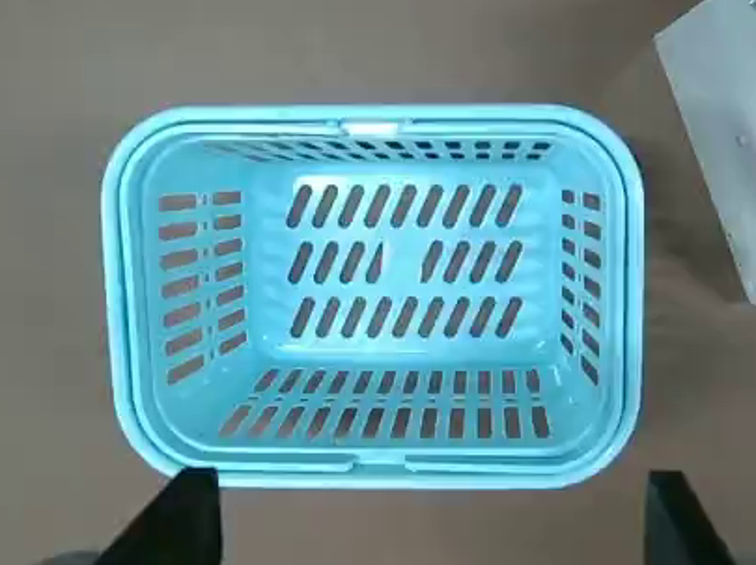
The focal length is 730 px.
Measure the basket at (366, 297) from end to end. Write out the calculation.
Real span ~ 31.8 cm
Endpoints: (109, 296), (641, 296)
Apparent span = 641 - 109 = 532 px
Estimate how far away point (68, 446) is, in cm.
63.1
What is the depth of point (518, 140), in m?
0.443
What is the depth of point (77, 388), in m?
0.625
